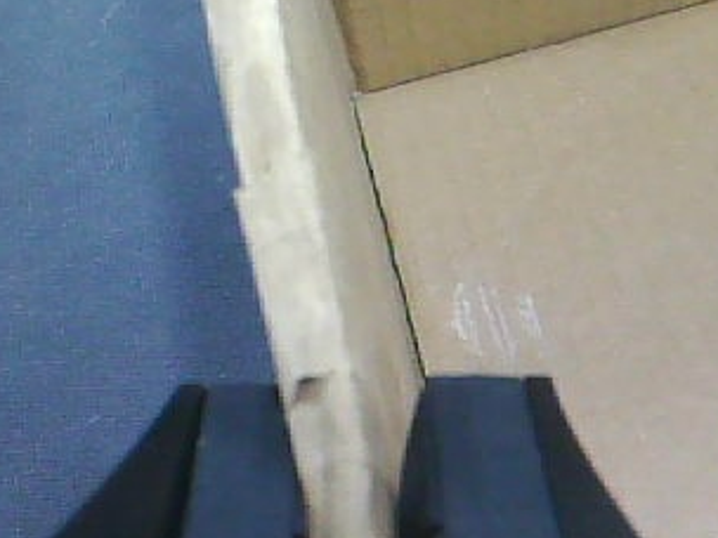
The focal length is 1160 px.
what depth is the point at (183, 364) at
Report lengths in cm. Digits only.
49.2
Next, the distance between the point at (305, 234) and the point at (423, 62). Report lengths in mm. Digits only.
235
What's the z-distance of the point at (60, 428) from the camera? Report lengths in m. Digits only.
0.520
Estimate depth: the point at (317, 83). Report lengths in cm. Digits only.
13.8
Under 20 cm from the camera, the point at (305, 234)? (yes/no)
Yes
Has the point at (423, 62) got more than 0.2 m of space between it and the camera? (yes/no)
Yes
